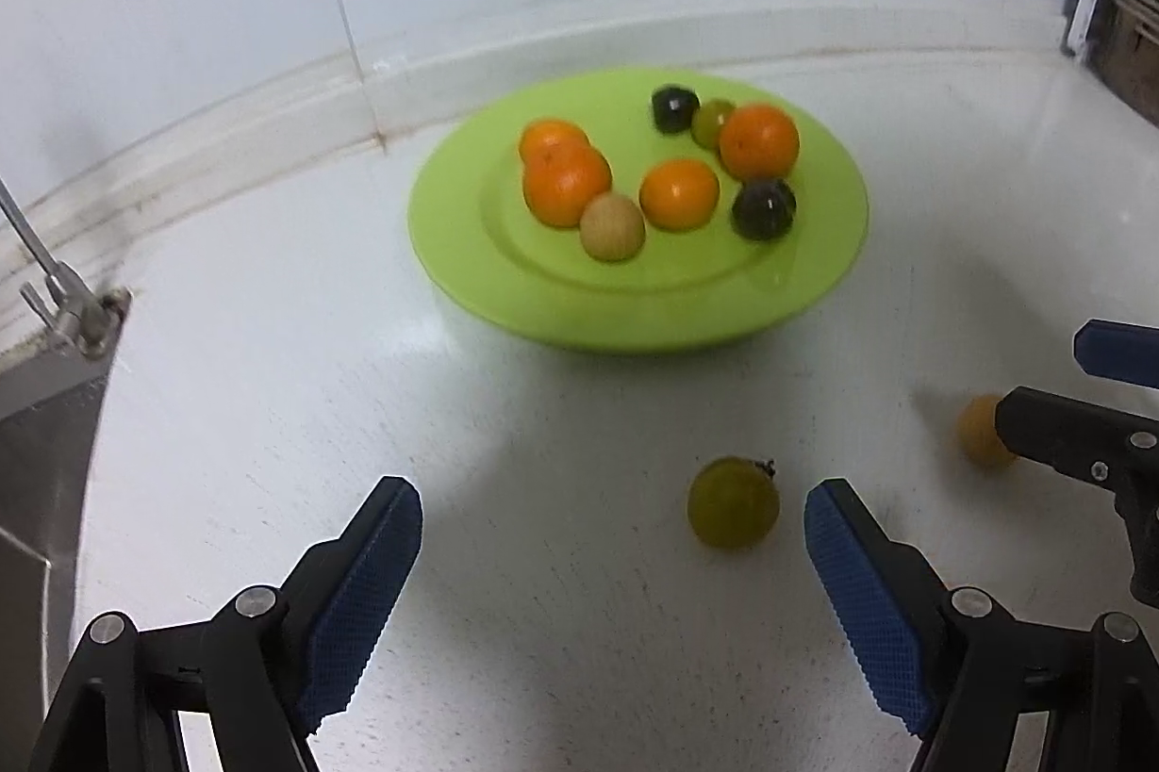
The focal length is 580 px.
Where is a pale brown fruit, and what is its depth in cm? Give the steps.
Position in the image: (611, 226)
Opposite edges: (612, 191), (612, 263)
Span in the image = 263 - 191 = 72 px
Physical span ≈ 3.0 cm
Depth = focal length × physical span / span in the image = 580 × 3.0 / 72 = 24.2 cm
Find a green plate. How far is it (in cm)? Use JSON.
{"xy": [451, 256], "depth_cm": 24.1}
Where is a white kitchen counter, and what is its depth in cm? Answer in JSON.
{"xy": [241, 446], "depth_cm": 20.2}
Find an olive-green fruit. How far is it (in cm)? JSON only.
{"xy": [734, 501], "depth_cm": 16.0}
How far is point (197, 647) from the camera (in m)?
0.059
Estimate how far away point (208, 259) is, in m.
0.283
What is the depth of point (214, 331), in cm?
24.6
